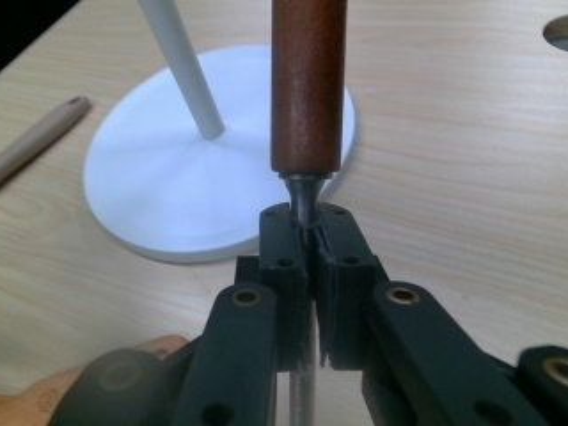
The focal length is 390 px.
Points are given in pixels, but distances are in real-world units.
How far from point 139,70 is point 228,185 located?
20.0 cm

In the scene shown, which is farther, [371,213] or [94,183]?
[94,183]

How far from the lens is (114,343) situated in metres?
0.218

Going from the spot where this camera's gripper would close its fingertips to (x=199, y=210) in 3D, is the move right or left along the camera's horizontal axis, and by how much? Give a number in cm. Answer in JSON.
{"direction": "left", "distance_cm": 5.9}

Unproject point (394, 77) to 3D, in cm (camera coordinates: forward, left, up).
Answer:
(30.3, -8.6, 10.6)

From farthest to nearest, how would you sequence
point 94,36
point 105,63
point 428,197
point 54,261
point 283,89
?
point 94,36 > point 105,63 > point 54,261 > point 428,197 > point 283,89

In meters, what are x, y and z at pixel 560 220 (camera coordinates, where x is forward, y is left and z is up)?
(0.216, -0.151, -0.004)

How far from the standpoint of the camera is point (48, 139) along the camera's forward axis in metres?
0.327

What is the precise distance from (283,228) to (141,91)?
292 millimetres

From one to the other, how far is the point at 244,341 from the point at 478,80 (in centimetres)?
29.5

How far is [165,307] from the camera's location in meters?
0.225

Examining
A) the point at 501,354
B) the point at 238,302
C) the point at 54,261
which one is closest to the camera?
the point at 238,302

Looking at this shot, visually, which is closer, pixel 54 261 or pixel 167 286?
pixel 167 286

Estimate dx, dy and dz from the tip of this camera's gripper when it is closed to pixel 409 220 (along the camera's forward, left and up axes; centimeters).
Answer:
(11.8, -6.9, 0.2)

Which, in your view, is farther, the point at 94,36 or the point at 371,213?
the point at 94,36

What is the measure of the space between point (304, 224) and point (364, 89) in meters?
0.234

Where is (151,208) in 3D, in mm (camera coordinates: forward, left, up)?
(256, 89, 3)

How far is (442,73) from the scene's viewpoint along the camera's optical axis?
297 mm

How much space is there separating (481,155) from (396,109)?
0.224 ft

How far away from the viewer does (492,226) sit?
22.0cm

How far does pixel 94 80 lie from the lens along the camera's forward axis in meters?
0.378

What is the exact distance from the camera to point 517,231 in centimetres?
21.6

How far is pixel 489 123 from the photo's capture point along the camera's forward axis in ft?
0.861

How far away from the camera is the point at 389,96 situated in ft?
0.958

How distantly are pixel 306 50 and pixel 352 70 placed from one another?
0.247 m

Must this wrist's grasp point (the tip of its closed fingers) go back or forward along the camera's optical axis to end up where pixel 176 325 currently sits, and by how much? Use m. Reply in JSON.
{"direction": "forward", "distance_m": 0.105}

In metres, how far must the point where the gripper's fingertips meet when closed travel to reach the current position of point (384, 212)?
0.137
